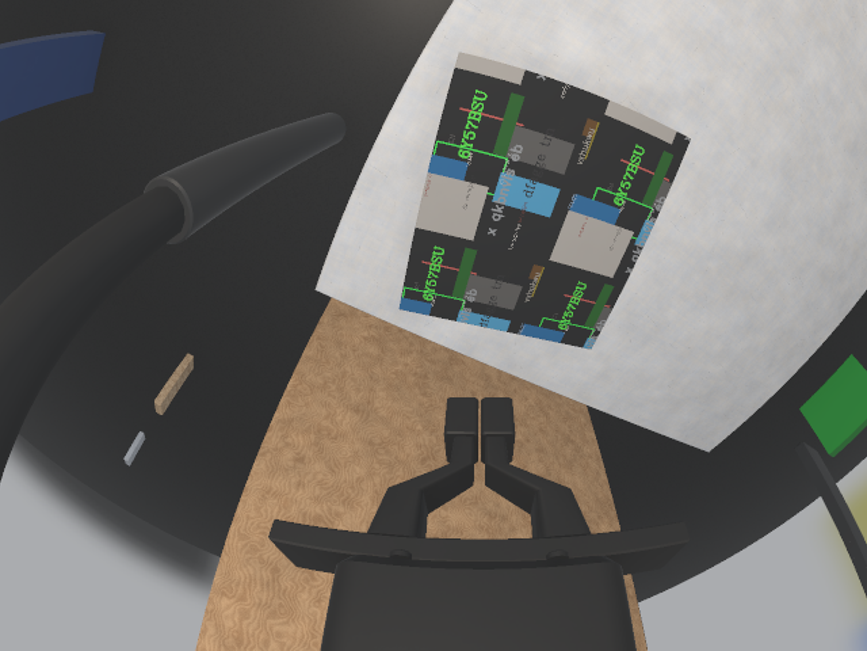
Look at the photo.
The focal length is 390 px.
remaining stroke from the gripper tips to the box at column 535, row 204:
23 cm
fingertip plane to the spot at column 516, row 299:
24 cm
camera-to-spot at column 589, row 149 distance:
29 cm
